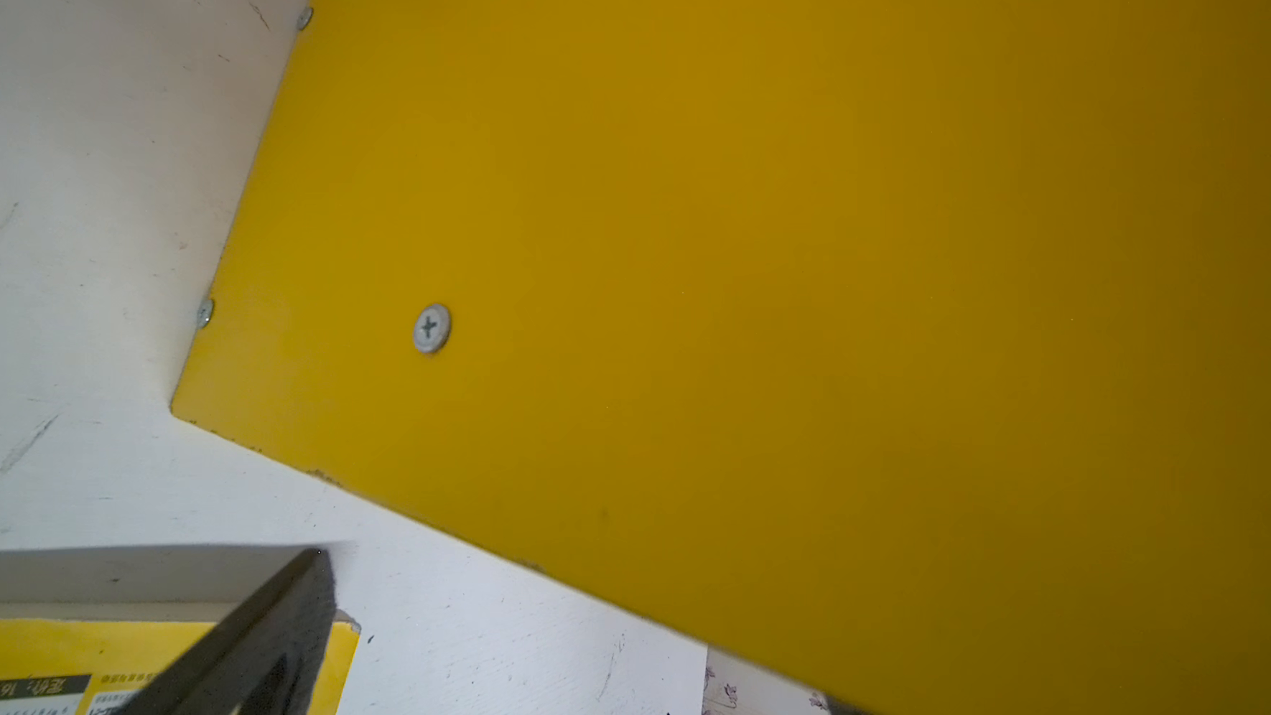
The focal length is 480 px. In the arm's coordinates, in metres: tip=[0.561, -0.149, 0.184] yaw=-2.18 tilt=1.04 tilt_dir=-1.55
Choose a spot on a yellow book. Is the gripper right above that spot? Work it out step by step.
Yellow book: at (41, 662)
Going straight down, the gripper lands at: (215, 450)
Gap right in the image ≈ -0.047 m
Gap up in the image ≈ -0.048 m
Image right, in the arm's axes = (cos(yaw), sin(yaw)) = (cos(-2.18), sin(-2.18)) = (-0.572, -0.820)
Image up, in the arm's axes = (-sin(yaw), cos(yaw)) = (0.820, -0.572)
Move = gap right × image right + gap up × image up = -0.047 × (-0.572, -0.820) + (-0.048) × (0.820, -0.572) = (-0.012, 0.066) m
New position = tip + move = (0.561, -0.149) + (-0.012, 0.066) = (0.549, -0.083) m
Distance to move = √((-0.012)² + 0.066²) = 0.067 m
Lined up (within 0.02 m)? 0.067 ≥ 0.02, so no
